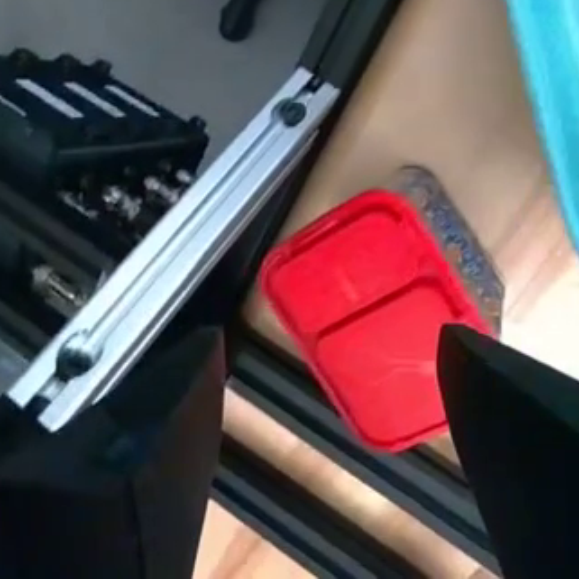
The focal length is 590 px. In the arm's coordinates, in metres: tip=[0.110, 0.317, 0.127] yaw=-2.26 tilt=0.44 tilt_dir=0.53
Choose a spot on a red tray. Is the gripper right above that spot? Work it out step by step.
Red tray: pixel (376, 316)
Going straight down, the gripper lands at: (393, 288)
Error right in the image ≈ -0.004 m
Error up in the image ≈ -0.009 m
Image right, in the arm's axes = (cos(yaw), sin(yaw)) = (cos(-2.26), sin(-2.26)) = (-0.636, -0.772)
Image up, in the arm's axes = (-sin(yaw), cos(yaw)) = (0.772, -0.636)
Move = error right × image right + error up × image up = -0.004 × (-0.636, -0.772) + (-0.009) × (0.772, -0.636) = (-0.004, 0.009) m
Goal = tip + move = (0.110, 0.317) + (-0.004, 0.009) = (0.106, 0.326) m
Distance to move = √((-0.004)² + 0.009²) = 0.010 m
Lined up (within 0.02 m)? 0.010 < 0.02, so yes
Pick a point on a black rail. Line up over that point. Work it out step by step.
Black rail: pixel (359, 11)
Going straight down, the gripper lands at: (393, 288)
Error right in the image ≈ -0.034 m
Error up in the image ≈ 0.084 m
Image right, in the arm's axes = (cos(yaw), sin(yaw)) = (cos(-2.26), sin(-2.26)) = (-0.636, -0.772)
Image up, in the arm's axes = (-sin(yaw), cos(yaw)) = (0.772, -0.636)
Move = error right × image right + error up × image up = -0.034 × (-0.636, -0.772) + 0.084 × (0.772, -0.636) = (0.086, -0.027) m
Goal = tip + move = (0.110, 0.317) + (0.086, -0.027) = (0.196, 0.290) m
Distance to move = √(0.086² + (-0.027)²) = 0.090 m
Lined up before moving (within 0.02 m)? 0.090 ≥ 0.02, so no
